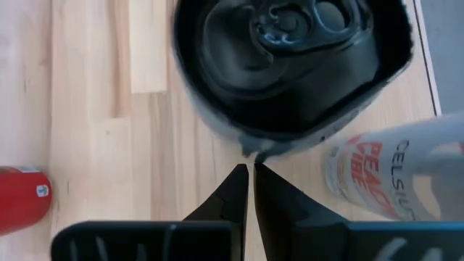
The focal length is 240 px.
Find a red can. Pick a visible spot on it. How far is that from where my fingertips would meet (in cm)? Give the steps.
Where the fingertips would meet: at (252, 171), depth ~ 10.9 cm
Red can: at (22, 199), depth ~ 21.3 cm
Forward = object depth - fingertip depth = 21.3 - 10.9 = 10.4 cm
Right of the fingertips ~ -20.0 cm
Down from the fingertips ~ 4.3 cm
Straight-line distance = sqrt(forward**2 + right**2 + down**2) = sqrt(10.4**2 + (-20.0)**2 + 4.3**2) = 22.9 cm
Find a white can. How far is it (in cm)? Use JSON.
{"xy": [391, 174], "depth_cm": 10.8}
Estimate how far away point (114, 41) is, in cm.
27.2
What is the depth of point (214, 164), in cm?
25.0
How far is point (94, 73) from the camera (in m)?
0.268
